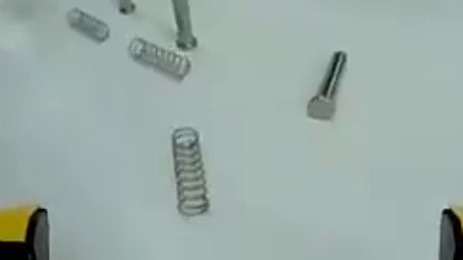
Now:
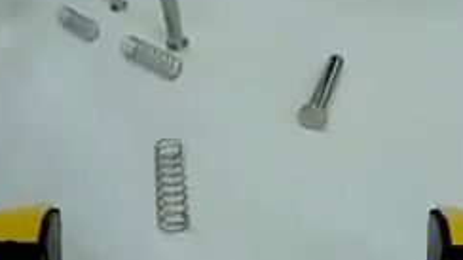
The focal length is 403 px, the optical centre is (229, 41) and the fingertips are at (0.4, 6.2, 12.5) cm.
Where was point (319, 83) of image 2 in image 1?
[325, 76]
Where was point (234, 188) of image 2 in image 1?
[248, 175]
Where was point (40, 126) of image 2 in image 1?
[54, 120]
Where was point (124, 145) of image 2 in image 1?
[132, 143]
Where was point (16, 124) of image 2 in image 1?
[30, 118]
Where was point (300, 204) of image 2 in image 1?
[313, 189]
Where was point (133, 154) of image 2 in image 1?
[141, 152]
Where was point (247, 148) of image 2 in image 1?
[259, 139]
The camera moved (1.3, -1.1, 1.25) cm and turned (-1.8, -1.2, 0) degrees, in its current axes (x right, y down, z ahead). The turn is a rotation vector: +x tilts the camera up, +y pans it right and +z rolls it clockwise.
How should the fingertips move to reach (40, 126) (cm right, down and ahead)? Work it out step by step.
Match in image 1: (54, 120)
Lens distortion: too large to triangulate
Depth ≈ 24.9 cm
Right of the camera ≈ -12.9 cm
Down from the camera ≈ 5.8 cm
From the fingertips = (right, down, depth) - fingertips = (-12.9, 5.8, 24.9) - (0.4, 6.2, 12.5) = (-13.3, -0.4, 12.4) cm
Would closing now pinch that exact spot? no
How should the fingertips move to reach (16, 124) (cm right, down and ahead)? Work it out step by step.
Match in image 1: (30, 118)
Lens distortion: too large to triangulate
Depth ≈ 25.2 cm
Right of the camera ≈ -15.1 cm
Down from the camera ≈ 5.9 cm
From the fingertips = (right, down, depth) - fingertips = (-15.1, 5.9, 25.2) - (0.4, 6.2, 12.5) = (-15.5, -0.3, 12.7) cm
Would closing now pinch that exact spot? no
